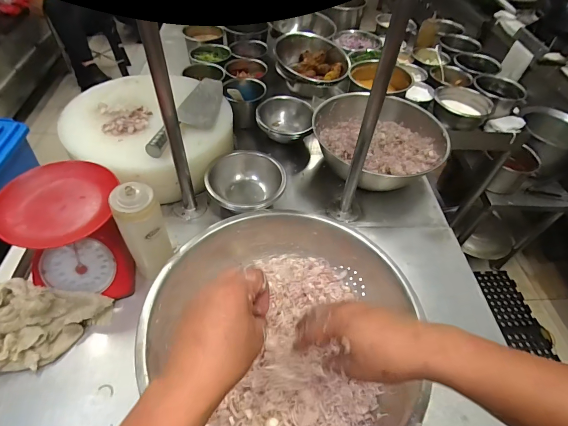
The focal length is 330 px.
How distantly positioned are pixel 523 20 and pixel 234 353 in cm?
240.7

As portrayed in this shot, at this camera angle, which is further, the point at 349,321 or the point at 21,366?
the point at 21,366

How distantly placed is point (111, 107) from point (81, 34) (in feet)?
5.729

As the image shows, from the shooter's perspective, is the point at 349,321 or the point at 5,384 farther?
the point at 5,384

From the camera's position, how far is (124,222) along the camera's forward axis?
0.465 meters

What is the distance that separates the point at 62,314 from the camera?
0.517 m

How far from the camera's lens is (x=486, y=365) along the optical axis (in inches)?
10.77

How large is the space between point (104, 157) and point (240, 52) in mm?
595

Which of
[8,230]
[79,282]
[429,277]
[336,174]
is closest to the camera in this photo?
[8,230]

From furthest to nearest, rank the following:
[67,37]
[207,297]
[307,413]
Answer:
[67,37], [307,413], [207,297]

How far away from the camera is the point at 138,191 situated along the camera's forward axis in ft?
1.494

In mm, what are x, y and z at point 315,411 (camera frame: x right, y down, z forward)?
(38, 238, 398)

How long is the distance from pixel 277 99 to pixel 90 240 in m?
0.547

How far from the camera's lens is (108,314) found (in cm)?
53.9

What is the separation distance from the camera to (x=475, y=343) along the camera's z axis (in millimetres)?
288

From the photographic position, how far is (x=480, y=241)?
1.538 m

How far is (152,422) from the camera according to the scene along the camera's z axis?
0.234 meters

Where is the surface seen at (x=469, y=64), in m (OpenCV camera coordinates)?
(0.675, -0.540, 1.201)

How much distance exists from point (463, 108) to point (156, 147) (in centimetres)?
94.3

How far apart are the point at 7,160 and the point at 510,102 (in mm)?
1894

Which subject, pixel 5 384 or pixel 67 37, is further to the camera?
pixel 67 37

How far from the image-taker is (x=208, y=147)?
0.708 m

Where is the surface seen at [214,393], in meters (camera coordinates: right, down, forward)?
(-0.053, 0.137, 0.251)
